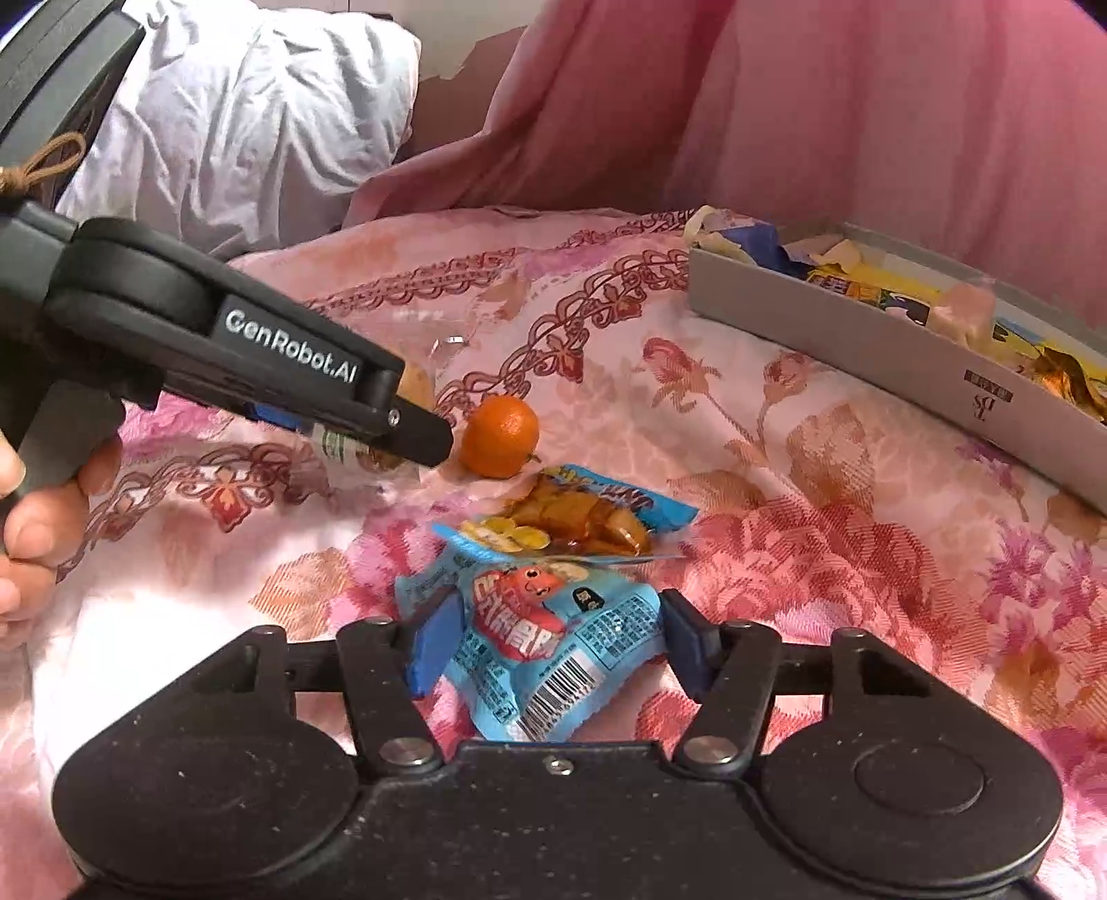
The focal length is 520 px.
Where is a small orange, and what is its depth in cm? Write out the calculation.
Pixel: (500, 437)
Opposite edges: (485, 477), (515, 397)
Size in the image = sqrt((515 - 485)^2 + (477 - 397)^2) = 85 px
True size: about 3.6 cm
Depth = focal length * true size / size in the image = 520 * 3.6 / 85 = 22.0 cm
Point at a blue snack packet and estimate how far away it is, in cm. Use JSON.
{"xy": [540, 637], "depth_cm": 12.6}
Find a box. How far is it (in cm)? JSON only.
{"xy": [865, 340], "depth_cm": 19.8}
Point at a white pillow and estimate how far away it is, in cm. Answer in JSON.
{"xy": [243, 125], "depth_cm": 39.6}
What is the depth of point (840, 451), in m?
0.190
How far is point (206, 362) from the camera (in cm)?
7.9
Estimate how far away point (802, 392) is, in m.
0.213
